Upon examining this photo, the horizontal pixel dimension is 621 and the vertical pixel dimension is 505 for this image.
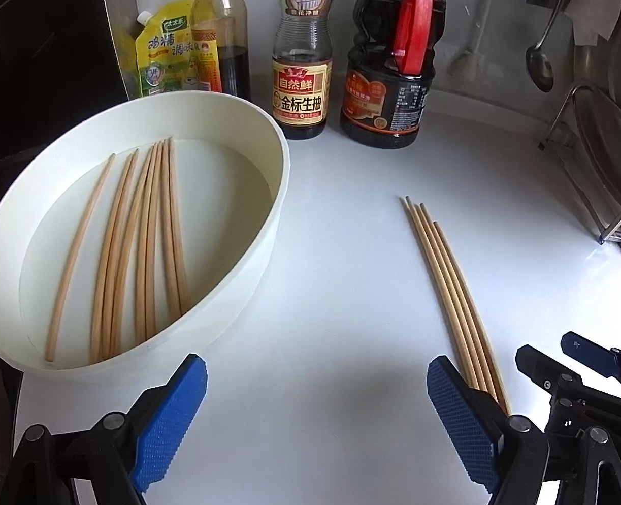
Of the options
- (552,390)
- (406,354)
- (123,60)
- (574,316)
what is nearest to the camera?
(552,390)

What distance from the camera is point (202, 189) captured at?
0.869 ft

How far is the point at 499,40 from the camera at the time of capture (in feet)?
1.04

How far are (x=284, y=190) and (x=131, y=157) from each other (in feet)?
0.72

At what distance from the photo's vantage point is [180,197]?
0.26 meters

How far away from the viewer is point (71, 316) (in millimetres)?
185

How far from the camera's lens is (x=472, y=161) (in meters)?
0.36

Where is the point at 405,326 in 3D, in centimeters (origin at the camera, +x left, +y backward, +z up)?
(-7.2, -22.3, -5.5)

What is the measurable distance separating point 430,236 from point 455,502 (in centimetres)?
22.5

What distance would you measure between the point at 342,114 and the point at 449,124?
18.2 cm

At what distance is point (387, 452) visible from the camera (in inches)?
6.65

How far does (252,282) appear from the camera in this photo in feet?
0.62

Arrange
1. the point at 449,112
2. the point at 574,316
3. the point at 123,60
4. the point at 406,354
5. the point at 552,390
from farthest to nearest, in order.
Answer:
the point at 449,112
the point at 123,60
the point at 574,316
the point at 406,354
the point at 552,390

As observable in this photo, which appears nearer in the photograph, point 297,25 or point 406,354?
point 406,354

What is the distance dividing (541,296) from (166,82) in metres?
0.53

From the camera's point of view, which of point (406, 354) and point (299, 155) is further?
point (299, 155)

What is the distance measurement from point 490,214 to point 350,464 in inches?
11.21

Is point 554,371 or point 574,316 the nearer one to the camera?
point 554,371

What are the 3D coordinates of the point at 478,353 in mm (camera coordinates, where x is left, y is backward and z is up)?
(-130, -206, -77)

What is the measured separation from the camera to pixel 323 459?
0.545 ft

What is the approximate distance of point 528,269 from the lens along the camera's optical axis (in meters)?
0.26

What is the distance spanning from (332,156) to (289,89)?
9.0 centimetres

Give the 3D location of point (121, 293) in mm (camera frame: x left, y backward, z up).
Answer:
(139, -197, -28)
